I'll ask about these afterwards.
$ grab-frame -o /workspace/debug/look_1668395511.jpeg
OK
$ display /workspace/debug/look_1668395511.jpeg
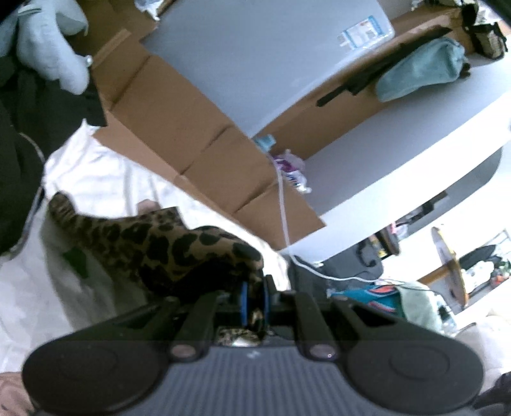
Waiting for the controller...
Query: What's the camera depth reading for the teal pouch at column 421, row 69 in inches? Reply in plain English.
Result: The range from the camera to the teal pouch at column 421, row 69 is 22.4 inches.
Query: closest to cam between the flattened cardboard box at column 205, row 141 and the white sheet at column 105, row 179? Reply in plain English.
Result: The flattened cardboard box at column 205, row 141 and the white sheet at column 105, row 179 differ in depth, and the closer of them is the white sheet.
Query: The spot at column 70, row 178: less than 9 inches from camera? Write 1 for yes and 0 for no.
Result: 0
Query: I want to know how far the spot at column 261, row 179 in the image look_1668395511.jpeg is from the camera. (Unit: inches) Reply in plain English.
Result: Looking through the camera, the spot at column 261, row 179 in the image look_1668395511.jpeg is about 26.7 inches away.
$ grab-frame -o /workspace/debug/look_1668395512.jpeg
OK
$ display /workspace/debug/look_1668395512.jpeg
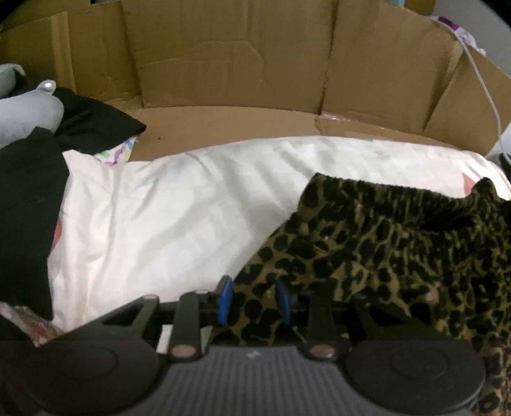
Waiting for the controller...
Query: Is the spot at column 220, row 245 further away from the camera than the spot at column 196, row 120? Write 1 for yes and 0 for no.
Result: 0
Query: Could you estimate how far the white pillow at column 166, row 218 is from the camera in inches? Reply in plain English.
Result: The white pillow at column 166, row 218 lies at roughly 8.2 inches from the camera.
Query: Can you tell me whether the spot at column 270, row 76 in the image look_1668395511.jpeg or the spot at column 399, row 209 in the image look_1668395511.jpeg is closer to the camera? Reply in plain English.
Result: Between the spot at column 270, row 76 in the image look_1668395511.jpeg and the spot at column 399, row 209 in the image look_1668395511.jpeg, the lens is nearest to the spot at column 270, row 76 in the image look_1668395511.jpeg.
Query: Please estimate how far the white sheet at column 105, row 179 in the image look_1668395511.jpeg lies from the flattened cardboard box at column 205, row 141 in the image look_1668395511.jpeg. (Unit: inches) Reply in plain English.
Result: The distance of the white sheet at column 105, row 179 in the image look_1668395511.jpeg from the flattened cardboard box at column 205, row 141 in the image look_1668395511.jpeg is about 11.3 inches.
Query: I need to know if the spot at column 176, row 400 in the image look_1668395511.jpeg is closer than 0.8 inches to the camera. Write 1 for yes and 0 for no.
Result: 0
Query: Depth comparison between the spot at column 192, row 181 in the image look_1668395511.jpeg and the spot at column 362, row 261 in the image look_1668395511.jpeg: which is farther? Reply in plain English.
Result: Between the spot at column 192, row 181 in the image look_1668395511.jpeg and the spot at column 362, row 261 in the image look_1668395511.jpeg, the one lying at greater depth is the spot at column 362, row 261 in the image look_1668395511.jpeg.
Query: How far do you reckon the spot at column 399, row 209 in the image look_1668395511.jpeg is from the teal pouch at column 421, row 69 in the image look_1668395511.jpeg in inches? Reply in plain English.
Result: From the spot at column 399, row 209 in the image look_1668395511.jpeg to the teal pouch at column 421, row 69 in the image look_1668395511.jpeg it is 21.6 inches.
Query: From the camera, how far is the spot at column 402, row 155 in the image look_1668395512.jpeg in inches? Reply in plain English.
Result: Relative to the camera, the spot at column 402, row 155 in the image look_1668395512.jpeg sits at a depth of 11.0 inches.
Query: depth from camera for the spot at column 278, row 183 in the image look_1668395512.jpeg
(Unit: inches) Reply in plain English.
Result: The depth of the spot at column 278, row 183 in the image look_1668395512.jpeg is 9.2 inches.
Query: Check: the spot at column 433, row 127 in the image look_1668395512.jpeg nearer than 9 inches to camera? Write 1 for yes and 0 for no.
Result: 0
